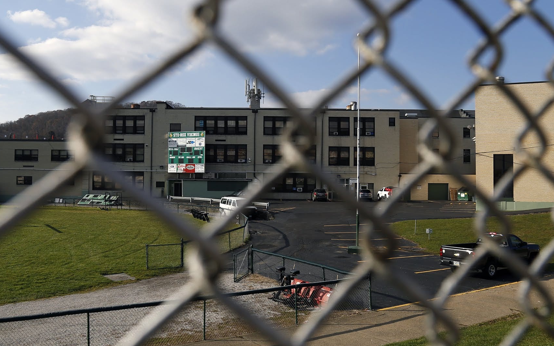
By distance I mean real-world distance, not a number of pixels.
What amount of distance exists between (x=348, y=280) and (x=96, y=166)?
768 mm

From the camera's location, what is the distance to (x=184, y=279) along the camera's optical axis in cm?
1769

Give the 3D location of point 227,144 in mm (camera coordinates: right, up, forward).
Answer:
(-5986, 3414, 55284)

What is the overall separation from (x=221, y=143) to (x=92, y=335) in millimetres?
45459

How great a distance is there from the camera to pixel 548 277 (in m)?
17.0

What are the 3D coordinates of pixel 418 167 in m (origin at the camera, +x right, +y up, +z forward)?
(0.38, 0.02, 1.25)

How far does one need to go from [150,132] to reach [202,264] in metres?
55.1

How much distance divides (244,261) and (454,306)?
8.88m

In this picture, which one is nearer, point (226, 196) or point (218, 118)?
point (226, 196)

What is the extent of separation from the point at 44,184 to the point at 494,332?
411 inches

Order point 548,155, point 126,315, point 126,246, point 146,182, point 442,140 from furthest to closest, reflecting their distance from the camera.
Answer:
1. point 146,182
2. point 548,155
3. point 126,246
4. point 126,315
5. point 442,140

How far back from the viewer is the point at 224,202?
126 ft

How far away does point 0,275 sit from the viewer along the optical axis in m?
17.8

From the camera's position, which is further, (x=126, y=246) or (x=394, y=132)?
(x=394, y=132)

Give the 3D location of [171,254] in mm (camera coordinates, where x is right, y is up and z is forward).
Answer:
(-5017, -3883, 21637)

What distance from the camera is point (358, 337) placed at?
9.91 metres

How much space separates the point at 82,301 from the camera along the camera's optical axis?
14635 mm

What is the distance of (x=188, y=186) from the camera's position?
53.2 metres

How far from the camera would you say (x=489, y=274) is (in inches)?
654

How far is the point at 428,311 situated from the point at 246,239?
25343 millimetres

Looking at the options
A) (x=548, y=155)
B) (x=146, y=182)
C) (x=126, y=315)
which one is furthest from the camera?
(x=146, y=182)

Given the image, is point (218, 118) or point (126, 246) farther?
point (218, 118)

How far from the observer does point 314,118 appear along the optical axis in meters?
1.19
